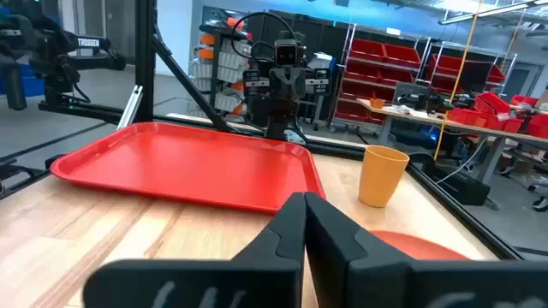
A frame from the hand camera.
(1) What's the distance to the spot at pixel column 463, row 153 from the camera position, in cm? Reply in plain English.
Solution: The z-distance from the camera to the spot at pixel column 463, row 153 is 335 cm.
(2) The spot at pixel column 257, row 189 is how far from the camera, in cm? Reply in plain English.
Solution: In camera coordinates, the spot at pixel column 257, row 189 has a depth of 50 cm.
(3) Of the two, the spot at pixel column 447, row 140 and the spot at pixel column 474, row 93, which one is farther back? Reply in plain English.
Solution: Between the spot at pixel column 447, row 140 and the spot at pixel column 474, row 93, the more distant from the lens is the spot at pixel column 447, row 140.
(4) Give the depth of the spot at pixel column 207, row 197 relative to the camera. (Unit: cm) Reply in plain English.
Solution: The distance from the camera to the spot at pixel column 207, row 197 is 45 cm.
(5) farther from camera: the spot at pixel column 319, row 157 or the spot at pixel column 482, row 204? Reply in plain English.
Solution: Depth comparison of the spot at pixel column 319, row 157 and the spot at pixel column 482, row 204: the farther is the spot at pixel column 482, row 204.
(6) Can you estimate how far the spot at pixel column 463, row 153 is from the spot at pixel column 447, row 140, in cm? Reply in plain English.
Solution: The straight-line distance between the spot at pixel column 447, row 140 and the spot at pixel column 463, row 153 is 29 cm.
